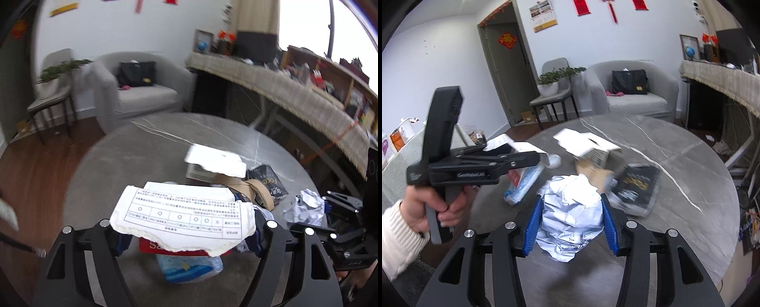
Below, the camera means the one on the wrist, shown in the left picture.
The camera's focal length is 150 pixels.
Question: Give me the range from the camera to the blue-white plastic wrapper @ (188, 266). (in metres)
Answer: 0.091

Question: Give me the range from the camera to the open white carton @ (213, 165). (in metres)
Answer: 0.166

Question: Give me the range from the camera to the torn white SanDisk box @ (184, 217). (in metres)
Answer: 0.067

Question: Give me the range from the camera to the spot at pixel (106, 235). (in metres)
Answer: 0.061

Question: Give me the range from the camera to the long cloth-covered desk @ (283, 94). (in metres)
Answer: 0.663

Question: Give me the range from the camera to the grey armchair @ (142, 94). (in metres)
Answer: 0.914

